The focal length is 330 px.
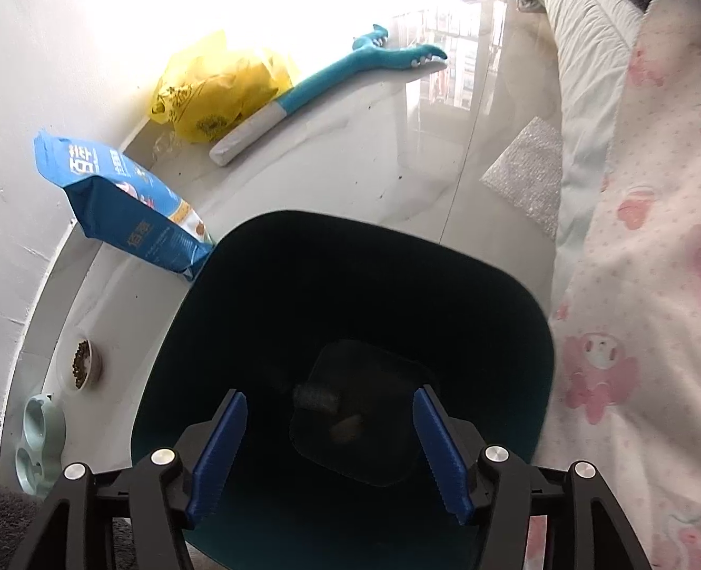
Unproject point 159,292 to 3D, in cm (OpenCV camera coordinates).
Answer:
(-35.4, 1.0, 52.9)

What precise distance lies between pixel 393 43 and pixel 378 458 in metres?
1.00

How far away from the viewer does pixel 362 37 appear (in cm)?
70.5

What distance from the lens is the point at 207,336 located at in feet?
0.68

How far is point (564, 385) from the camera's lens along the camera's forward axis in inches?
6.22

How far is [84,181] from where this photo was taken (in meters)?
0.27

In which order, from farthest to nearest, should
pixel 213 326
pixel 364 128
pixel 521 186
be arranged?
1. pixel 364 128
2. pixel 521 186
3. pixel 213 326

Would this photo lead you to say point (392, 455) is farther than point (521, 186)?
No

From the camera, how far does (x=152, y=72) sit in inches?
21.56

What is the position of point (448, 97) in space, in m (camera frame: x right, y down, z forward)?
(0.227, -0.427, 0.624)

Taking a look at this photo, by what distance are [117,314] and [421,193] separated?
2.049 ft

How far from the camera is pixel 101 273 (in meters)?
0.57

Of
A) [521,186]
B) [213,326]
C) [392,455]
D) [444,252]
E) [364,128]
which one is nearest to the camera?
[444,252]

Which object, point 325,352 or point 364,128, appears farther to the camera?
point 364,128

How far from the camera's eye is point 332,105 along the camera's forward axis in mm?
648

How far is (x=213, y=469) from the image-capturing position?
72mm

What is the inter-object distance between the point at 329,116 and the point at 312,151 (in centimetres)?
11.2

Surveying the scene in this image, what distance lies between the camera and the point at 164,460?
6.3cm

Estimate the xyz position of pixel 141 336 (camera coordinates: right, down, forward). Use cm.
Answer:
(-38.6, 9.0, 50.4)

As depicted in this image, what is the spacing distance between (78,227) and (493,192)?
855mm

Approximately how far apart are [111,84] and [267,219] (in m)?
0.67

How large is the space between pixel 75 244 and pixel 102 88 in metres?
0.36

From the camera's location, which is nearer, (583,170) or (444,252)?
(444,252)
